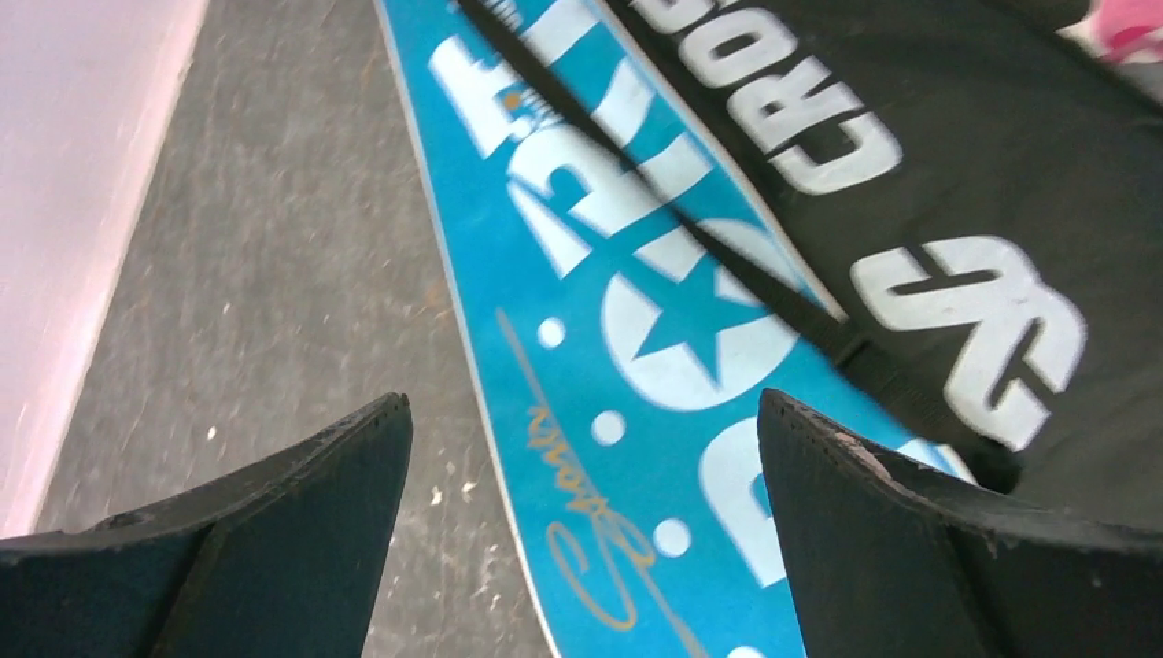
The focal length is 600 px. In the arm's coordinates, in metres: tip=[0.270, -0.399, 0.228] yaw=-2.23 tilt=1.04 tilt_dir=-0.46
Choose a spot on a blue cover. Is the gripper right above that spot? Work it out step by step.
Blue cover: pixel (627, 350)
Where the gripper would land: (687, 403)
Gap right in the picture ≈ -0.033 m
Gap up in the picture ≈ 0.029 m
Picture right, in the arm's axes = (cos(yaw), sin(yaw)) = (cos(-2.23), sin(-2.23)) = (-0.612, -0.790)
Picture up, in the arm's axes = (-sin(yaw), cos(yaw)) = (0.790, -0.612)
Move = gap right · picture right + gap up · picture up = -0.033 · (-0.612, -0.790) + 0.029 · (0.790, -0.612) = (0.043, 0.008) m
Goal = tip + move = (0.270, -0.399) + (0.043, 0.008) = (0.313, -0.391) m
Length of the move = √(0.043² + 0.008²) = 0.044 m
Lined up (within 0.02 m)? 0.044 ≥ 0.02, so no
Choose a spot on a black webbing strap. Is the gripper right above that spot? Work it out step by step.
Black webbing strap: pixel (866, 363)
Where the gripper would land: (687, 403)
Gap right in the picture ≈ 0.084 m
Gap up in the picture ≈ 0.018 m
Picture right, in the arm's axes = (cos(yaw), sin(yaw)) = (cos(-2.23), sin(-2.23)) = (-0.612, -0.790)
Picture up, in the arm's axes = (-sin(yaw), cos(yaw)) = (0.790, -0.612)
Move = gap right · picture right + gap up · picture up = 0.084 · (-0.612, -0.790) + 0.018 · (0.790, -0.612) = (-0.037, -0.077) m
Goal = tip + move = (0.270, -0.399) + (-0.037, -0.077) = (0.233, -0.476) m
Length of the move = √((-0.037)² + (-0.077)²) = 0.085 m
Lined up (within 0.02 m)? 0.085 ≥ 0.02, so no
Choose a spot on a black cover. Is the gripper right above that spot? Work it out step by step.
Black cover: pixel (1003, 178)
Where the gripper would land: (687, 403)
Gap right in the picture ≈ 0.153 m
Gap up in the picture ≈ 0.106 m
Picture right, in the arm's axes = (cos(yaw), sin(yaw)) = (cos(-2.23), sin(-2.23)) = (-0.612, -0.790)
Picture up, in the arm's axes = (-sin(yaw), cos(yaw)) = (0.790, -0.612)
Move = gap right · picture right + gap up · picture up = 0.153 · (-0.612, -0.790) + 0.106 · (0.790, -0.612) = (-0.010, -0.186) m
Goal = tip + move = (0.270, -0.399) + (-0.010, -0.186) = (0.260, -0.585) m
Length of the move = √((-0.010)² + (-0.186)²) = 0.186 m
Lined up (within 0.02 m)? 0.186 ≥ 0.02, so no
